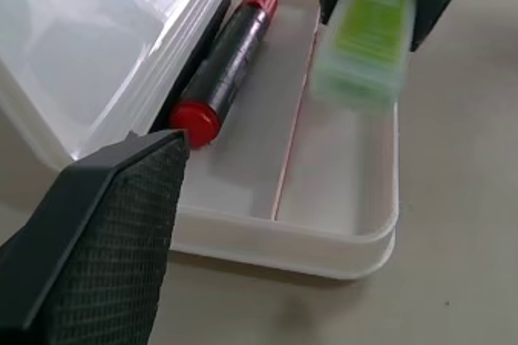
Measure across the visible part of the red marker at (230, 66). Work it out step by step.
True span ≈ 1.7 cm
Edge pixels: (207, 55), (244, 73)
Span in pixels = √((244 - 207)² + (73 - 55)²) = 41 px
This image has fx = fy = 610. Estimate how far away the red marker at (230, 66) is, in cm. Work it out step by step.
Distance = focal length × true span / span in pixels = 610 × 1.7 / 41 = 25.3 cm
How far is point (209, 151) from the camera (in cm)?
21.8
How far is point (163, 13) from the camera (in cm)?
25.0
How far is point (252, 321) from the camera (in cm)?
16.0
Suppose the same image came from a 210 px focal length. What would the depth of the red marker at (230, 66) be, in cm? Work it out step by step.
Distance = focal length × true span / span in pixels = 210 × 1.7 / 41 = 8.7 cm
